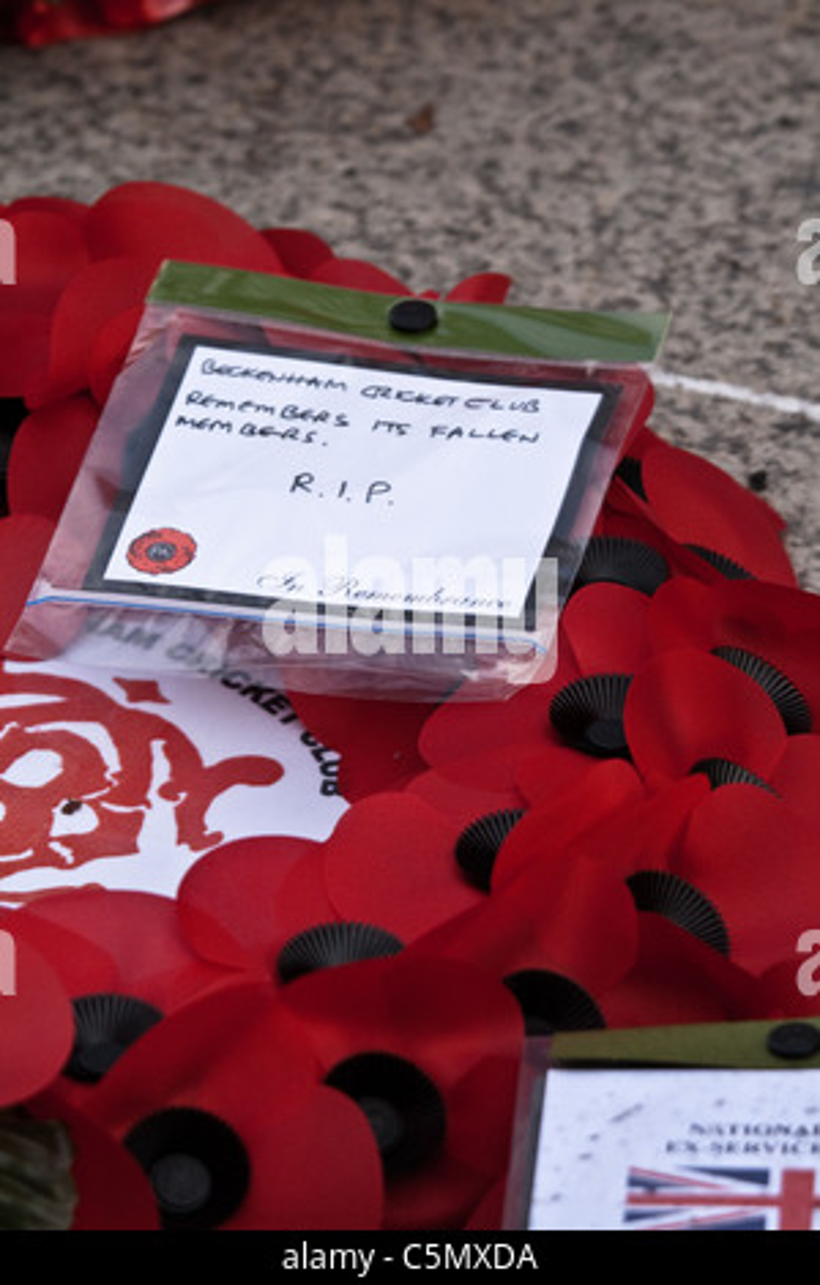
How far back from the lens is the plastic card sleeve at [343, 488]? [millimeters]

The plastic card sleeve at [343, 488] sits about 716 mm away.

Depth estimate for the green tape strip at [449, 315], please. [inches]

30.0 in.

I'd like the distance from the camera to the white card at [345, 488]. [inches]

About 28.2 in from the camera.

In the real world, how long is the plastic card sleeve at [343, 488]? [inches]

I'd guess 5.0 in.

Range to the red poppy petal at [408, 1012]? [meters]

Roughly 0.600 m.

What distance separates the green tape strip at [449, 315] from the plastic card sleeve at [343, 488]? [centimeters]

My estimate is 6.5 cm.

